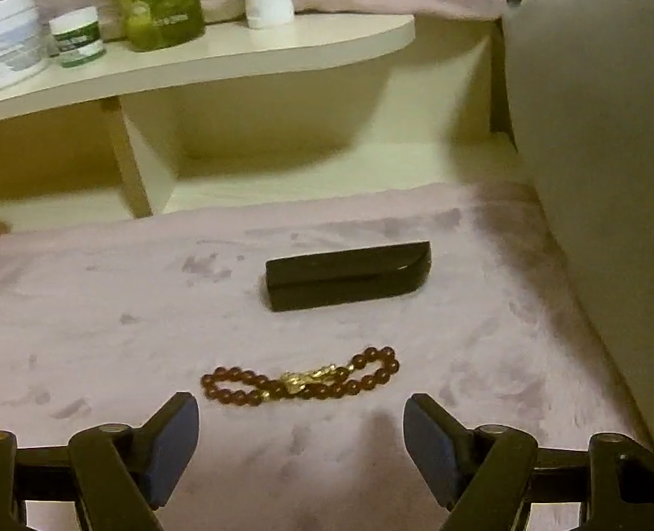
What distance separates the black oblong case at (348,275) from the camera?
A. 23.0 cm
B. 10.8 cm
A
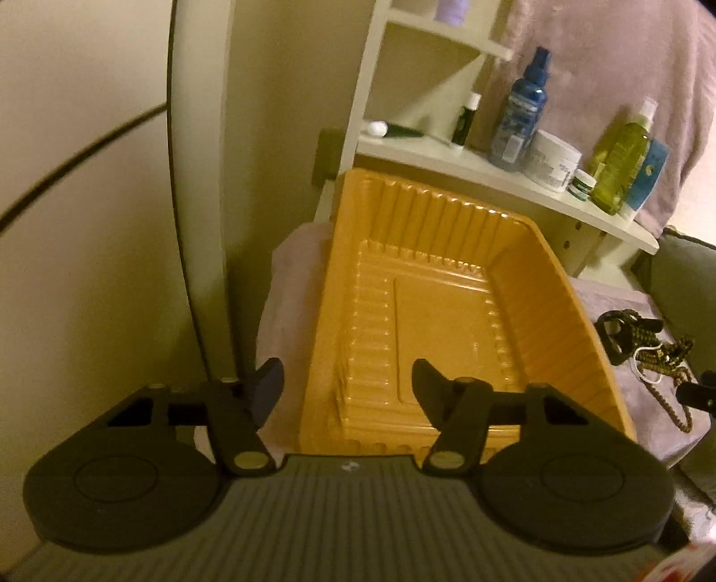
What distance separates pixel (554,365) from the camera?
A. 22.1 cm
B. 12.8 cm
A
